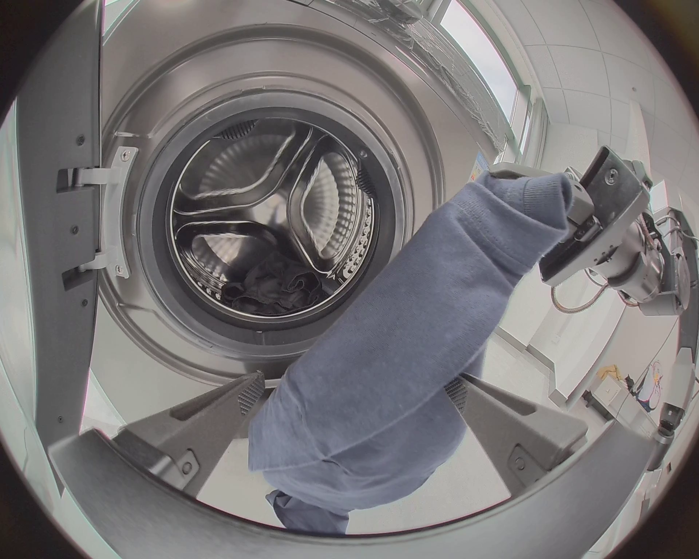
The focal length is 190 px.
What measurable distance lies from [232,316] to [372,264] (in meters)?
0.233

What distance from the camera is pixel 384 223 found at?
10.11 inches

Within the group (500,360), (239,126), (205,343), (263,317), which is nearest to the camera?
(239,126)

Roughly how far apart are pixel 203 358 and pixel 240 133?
28.3 centimetres

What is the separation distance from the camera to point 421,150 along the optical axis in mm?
203

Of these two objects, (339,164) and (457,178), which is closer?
(457,178)

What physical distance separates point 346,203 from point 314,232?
0.123 m

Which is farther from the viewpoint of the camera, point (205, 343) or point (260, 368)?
point (260, 368)

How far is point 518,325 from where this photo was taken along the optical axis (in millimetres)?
1641

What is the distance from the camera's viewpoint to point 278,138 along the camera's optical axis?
0.358 m

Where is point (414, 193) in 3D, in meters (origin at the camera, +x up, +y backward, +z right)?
(0.115, -0.233, 0.087)

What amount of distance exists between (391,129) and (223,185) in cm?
37.3

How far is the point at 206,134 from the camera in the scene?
0.402ft

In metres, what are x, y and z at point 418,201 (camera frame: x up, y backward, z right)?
(0.107, -0.241, 0.095)

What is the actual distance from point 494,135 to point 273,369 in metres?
0.529

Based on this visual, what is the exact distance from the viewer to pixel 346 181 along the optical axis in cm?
48.2

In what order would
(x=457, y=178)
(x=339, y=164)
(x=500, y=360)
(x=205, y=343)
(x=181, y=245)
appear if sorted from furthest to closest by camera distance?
(x=500, y=360) → (x=339, y=164) → (x=181, y=245) → (x=457, y=178) → (x=205, y=343)

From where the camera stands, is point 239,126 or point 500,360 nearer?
point 239,126

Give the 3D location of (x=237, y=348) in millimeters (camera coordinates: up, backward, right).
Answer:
(-94, -221, -149)

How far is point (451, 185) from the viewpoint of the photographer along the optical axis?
243mm

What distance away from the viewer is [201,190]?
33.5cm

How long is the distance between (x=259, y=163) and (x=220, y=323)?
34.8 centimetres

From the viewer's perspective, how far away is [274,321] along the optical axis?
0.964 feet
